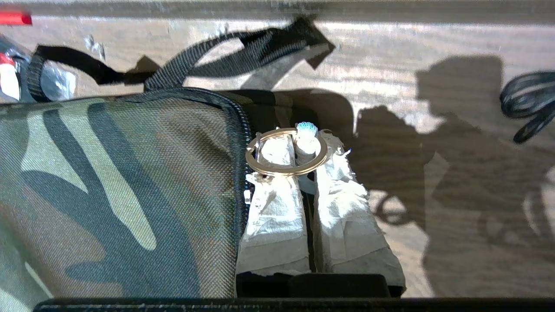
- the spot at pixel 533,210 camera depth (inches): 9.5
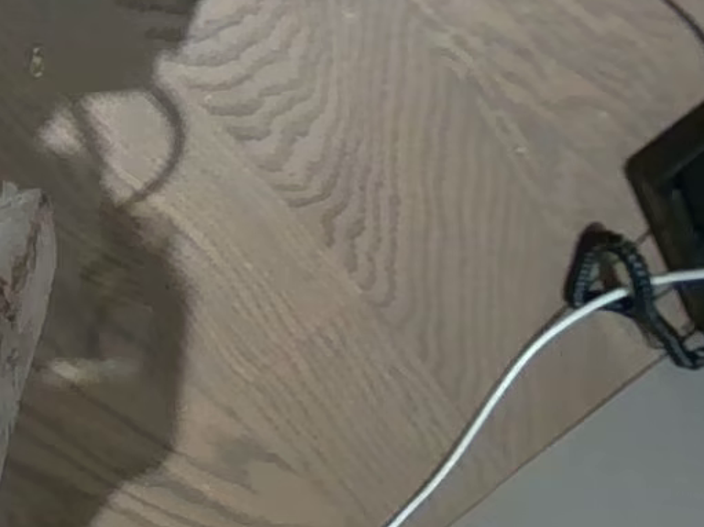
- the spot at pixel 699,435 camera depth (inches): 29.5
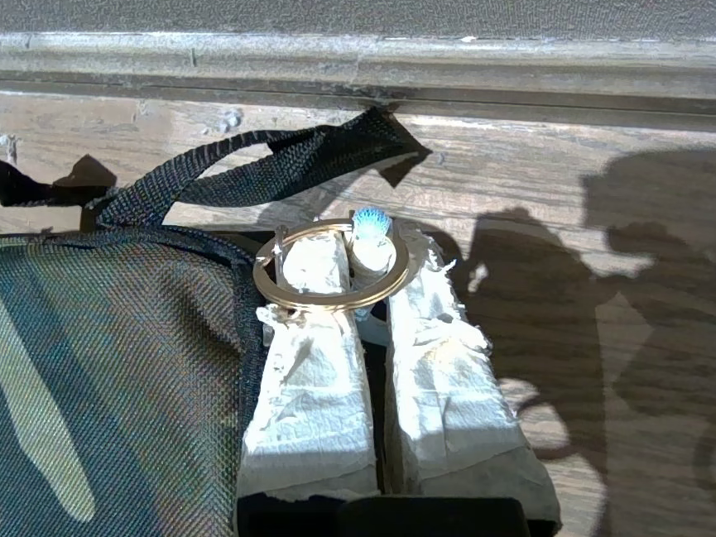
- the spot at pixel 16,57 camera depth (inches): 11.1
